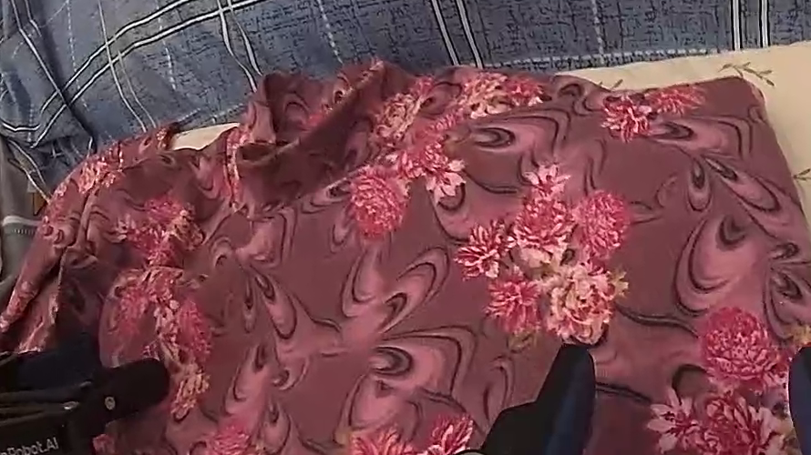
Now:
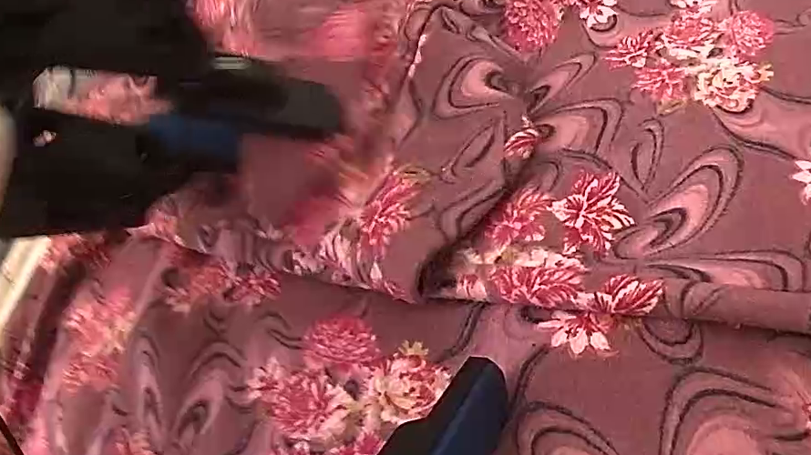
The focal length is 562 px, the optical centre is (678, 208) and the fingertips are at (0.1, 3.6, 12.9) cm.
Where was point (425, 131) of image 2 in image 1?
[285, 366]
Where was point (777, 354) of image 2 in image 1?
out of view
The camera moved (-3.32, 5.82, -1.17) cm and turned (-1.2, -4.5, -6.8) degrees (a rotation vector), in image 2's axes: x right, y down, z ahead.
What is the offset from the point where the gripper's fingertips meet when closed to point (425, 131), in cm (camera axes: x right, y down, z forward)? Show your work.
Same point in image 1: (285, 366)
Lens distortion: too large to triangulate
Estimated depth: about 15.8 cm
Right of the camera: about -7.7 cm
Down from the camera: about -2.4 cm
From the fingertips = (right, down, depth) - fingertips = (-7.7, -2.4, 15.8) - (0.1, 3.6, 12.9) = (-7.8, -6.0, 2.9) cm
Between the fingers? no
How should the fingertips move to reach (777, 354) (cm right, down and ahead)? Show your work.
Same point in image 1: out of view, so can't triangulate
Estimated depth: about 12.2 cm
Right of the camera = (x - centre x) * depth / focal length = (777 - 678) * 12.2 / 562 = 2.1 cm
Down from the camera = (y - centre y) * depth / focal length = (354 - 208) * 12.2 / 562 = 3.2 cm
From the fingertips = (right, down, depth) - fingertips = (2.1, 3.2, 12.2) - (0.1, 3.6, 12.9) = (2.0, -0.4, -0.7) cm
Between the fingers? maybe
